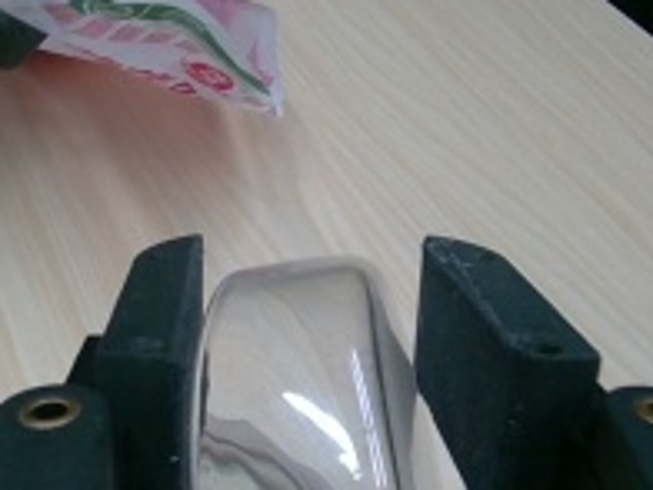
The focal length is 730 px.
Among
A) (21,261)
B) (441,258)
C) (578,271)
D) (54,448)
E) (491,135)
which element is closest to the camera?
(54,448)

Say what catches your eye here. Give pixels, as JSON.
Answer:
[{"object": "clear plastic lid", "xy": [301, 465]}]

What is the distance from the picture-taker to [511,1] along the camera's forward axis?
1.766 feet

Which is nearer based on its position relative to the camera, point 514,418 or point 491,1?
point 514,418

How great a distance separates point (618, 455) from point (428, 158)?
333 millimetres

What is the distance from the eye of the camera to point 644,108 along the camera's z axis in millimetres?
485

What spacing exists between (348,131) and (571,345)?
32.3cm

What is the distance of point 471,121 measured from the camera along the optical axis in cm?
42.7

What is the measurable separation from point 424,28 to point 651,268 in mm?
209

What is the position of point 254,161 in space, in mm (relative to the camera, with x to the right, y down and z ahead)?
(-36, -41, 358)

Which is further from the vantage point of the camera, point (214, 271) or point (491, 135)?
point (491, 135)

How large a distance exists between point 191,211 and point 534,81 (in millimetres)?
258

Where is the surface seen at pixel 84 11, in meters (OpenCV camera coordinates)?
(-0.103, -0.099, 0.299)

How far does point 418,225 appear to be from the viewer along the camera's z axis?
1.177ft

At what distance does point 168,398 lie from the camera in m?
0.072

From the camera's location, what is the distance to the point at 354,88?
1.377 ft

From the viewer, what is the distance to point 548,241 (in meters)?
0.375

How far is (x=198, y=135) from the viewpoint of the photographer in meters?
0.360
